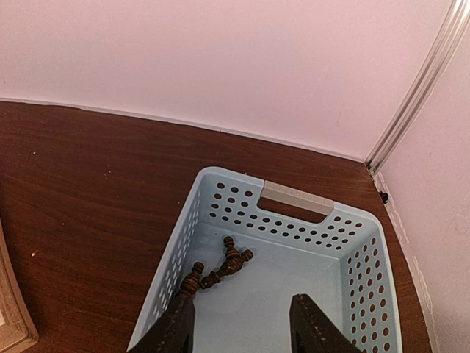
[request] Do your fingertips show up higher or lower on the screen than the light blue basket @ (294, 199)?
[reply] lower
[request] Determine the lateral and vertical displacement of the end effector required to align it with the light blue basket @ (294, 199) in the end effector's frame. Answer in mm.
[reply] 54 right, 36 down
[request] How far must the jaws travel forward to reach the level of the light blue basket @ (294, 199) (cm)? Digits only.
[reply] 15.5
